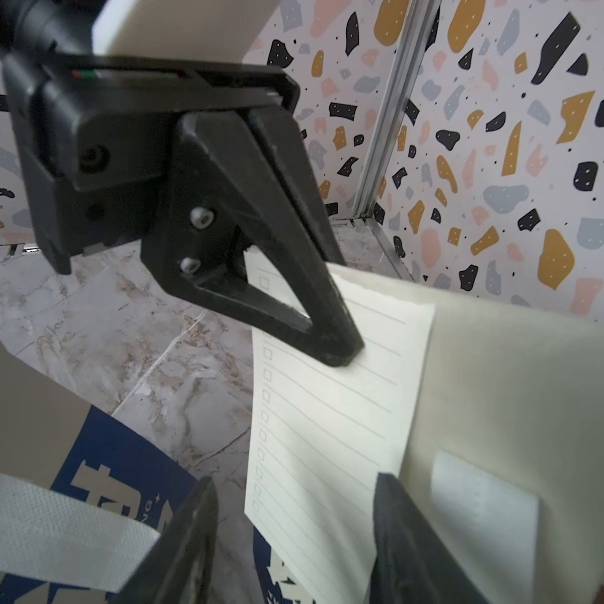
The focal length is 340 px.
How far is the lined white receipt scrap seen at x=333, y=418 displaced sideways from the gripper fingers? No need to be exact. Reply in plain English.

The side-to-side move that centers the gripper on the lined white receipt scrap seen at x=333, y=418 is 1 centimetre right.

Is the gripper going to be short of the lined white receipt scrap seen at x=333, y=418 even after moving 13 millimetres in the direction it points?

yep

